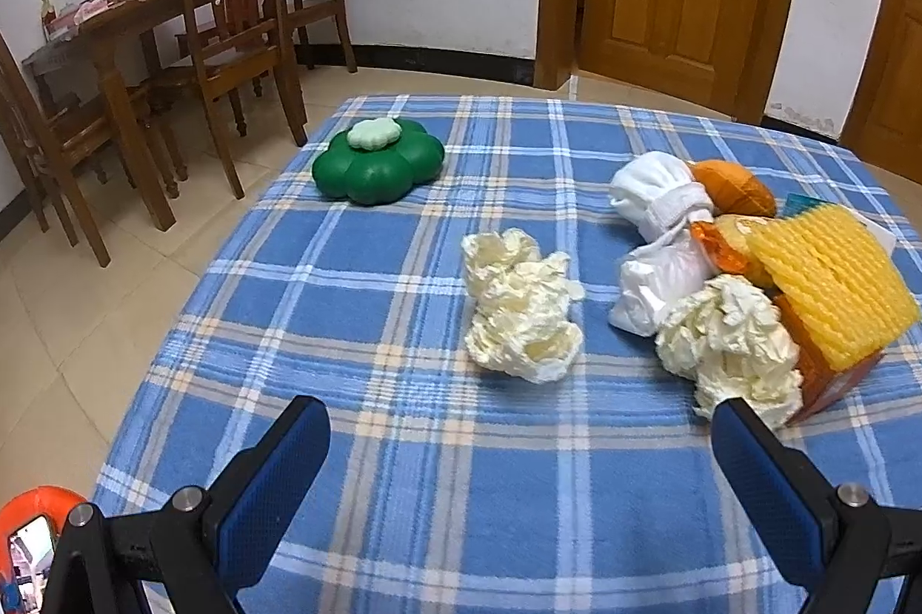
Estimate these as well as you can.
If you rotated this photo by 180 degrees, would the crumpled cream paper wad be the lower of the two, compared with the orange wrapper?
A) no
B) yes
A
A tray lid slides in from the camera's right side. Which is hidden first: the orange wrapper or the crumpled cream paper wad?
A) the crumpled cream paper wad
B) the orange wrapper
B
To drag a selection box from the center of the crumpled cream paper wad to the center of the orange wrapper in top-origin pixel coordinates, would the y displacement be positive or negative?
A) negative
B) positive
A
Working leftmost-first in the camera view, which should be grasped before the other, the orange wrapper or the crumpled cream paper wad?
A) the crumpled cream paper wad
B) the orange wrapper
A
